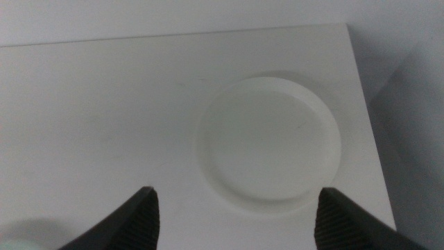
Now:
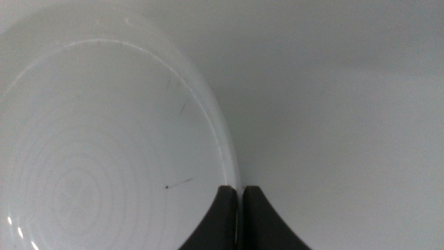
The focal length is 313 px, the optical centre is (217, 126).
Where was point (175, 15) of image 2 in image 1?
[41, 183]
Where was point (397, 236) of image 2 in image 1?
out of view
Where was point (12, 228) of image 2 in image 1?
out of view
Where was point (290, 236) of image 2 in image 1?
on the gripper
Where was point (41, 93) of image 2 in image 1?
out of view
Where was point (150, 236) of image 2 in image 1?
out of view
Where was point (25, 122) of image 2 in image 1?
out of view
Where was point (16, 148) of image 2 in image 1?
out of view
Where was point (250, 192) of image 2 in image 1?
on the gripper
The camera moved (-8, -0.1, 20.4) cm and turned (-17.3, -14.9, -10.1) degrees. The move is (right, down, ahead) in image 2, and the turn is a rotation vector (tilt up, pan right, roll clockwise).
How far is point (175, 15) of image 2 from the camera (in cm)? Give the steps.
Match in image 1: (41, 183)
Lens distortion: small
Corrected for the turn = (41, 183) rotated by (17.3, 14.9, 10.1) degrees = (138, 65)
Shift in y = 65 - 15 = 50 px
Pixels from centre = 65 - 126 = -61 px
Depth = (focal length * move down - pixels from centre * move ahead) / shift = (313 * (-0.1) - (-61) * 20.4) / 50 = (-31.3 - (-1244.4)) / 50 = 1213.1 / 50 = 24.3 cm
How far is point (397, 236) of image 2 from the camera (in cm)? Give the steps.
Match in image 1: out of view, so can't triangulate
Depth: about 18.7 cm
